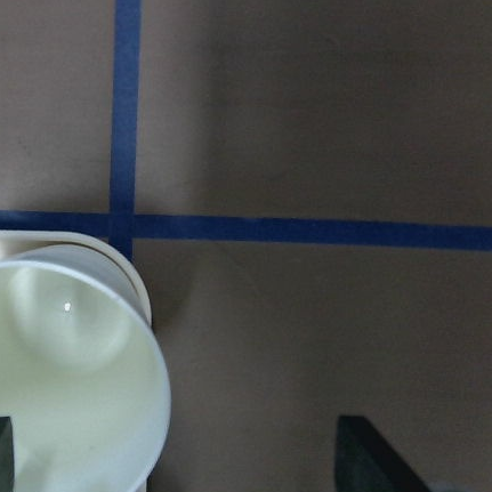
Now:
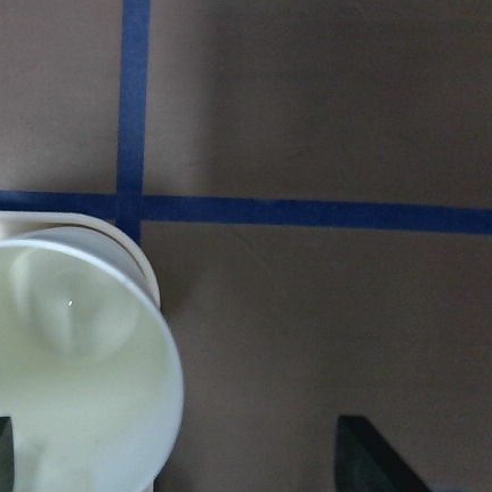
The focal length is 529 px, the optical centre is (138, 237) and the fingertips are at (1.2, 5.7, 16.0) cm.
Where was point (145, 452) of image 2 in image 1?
[136, 458]
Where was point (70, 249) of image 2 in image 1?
[64, 268]
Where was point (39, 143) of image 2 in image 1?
[36, 166]
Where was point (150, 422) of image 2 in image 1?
[140, 428]
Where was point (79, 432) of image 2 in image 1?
[74, 438]
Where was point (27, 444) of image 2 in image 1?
[26, 450]
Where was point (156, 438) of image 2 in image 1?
[146, 445]
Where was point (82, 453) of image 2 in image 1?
[78, 458]
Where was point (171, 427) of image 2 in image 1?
[160, 434]
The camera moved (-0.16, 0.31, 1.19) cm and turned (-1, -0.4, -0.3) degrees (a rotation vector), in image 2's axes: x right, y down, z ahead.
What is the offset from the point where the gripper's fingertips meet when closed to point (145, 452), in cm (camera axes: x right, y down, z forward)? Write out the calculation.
Match in image 1: (136, 458)
Lens distortion: small
Corrected for the turn = (136, 458) rotated by (1, 0.4, 0.3) degrees = (139, 447)
Parallax in x = 139 − 145 = -6 px, too small to triangulate
Estimated depth ≈ 14.4 cm
Right of the camera = (x − centre x) × depth ÷ focal length = (145 − 138) × 14.4 ÷ 529 = 0.2 cm
Down from the camera = (y − centre y) × depth ÷ focal length = (452 − 237) × 14.4 ÷ 529 = 5.9 cm
From the fingertips = (right, down, depth) − fingertips = (0.2, 5.9, 14.4) − (1.2, 5.7, 16.0) = (-1.0, 0.2, -1.6) cm
If I closed now, would that point be between the fingertips? yes
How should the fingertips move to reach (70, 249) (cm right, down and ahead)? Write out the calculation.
Match in image 1: (64, 268)
Lens distortion: small
Corrected for the turn = (64, 268) rotated by (1, 0.4, 0.3) degrees = (68, 258)
Parallax in y = 258 − 249 = 9 px, too small to triangulate
Estimated depth ≈ 14.8 cm
Right of the camera = (x − centre x) × depth ÷ focal length = (70 − 138) × 14.8 ÷ 529 = -1.9 cm
Down from the camera = (y − centre y) × depth ÷ focal length = (249 − 237) × 14.8 ÷ 529 = 0.3 cm
From the fingertips = (right, down, depth) − fingertips = (-1.9, 0.3, 14.8) − (1.2, 5.7, 16.0) = (-3.1, -5.4, -1.2) cm
If I closed now, would that point be between the fingertips? no
